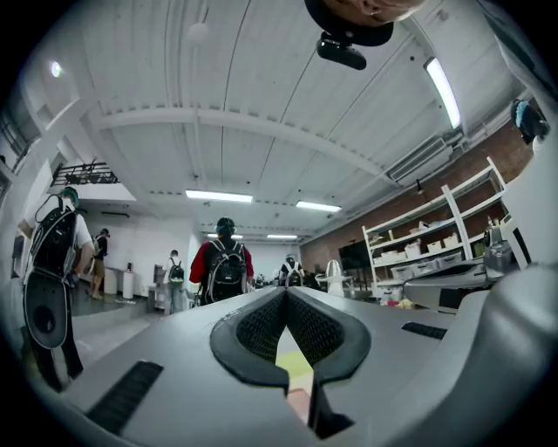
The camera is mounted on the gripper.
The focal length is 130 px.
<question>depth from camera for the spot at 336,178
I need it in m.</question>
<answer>I'd estimate 2.64 m.</answer>
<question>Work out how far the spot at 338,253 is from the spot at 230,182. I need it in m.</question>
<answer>I'd say 4.12 m.</answer>
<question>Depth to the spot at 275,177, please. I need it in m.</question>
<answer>Close to 2.53 m.</answer>
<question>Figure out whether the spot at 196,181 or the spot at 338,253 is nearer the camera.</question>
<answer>I'd say the spot at 196,181.</answer>
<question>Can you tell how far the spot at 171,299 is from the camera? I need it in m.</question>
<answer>Roughly 2.23 m from the viewpoint.</answer>
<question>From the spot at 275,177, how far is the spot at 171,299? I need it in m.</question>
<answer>Looks like 3.60 m.</answer>
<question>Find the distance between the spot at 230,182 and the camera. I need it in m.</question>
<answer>2.52 m, roughly.</answer>
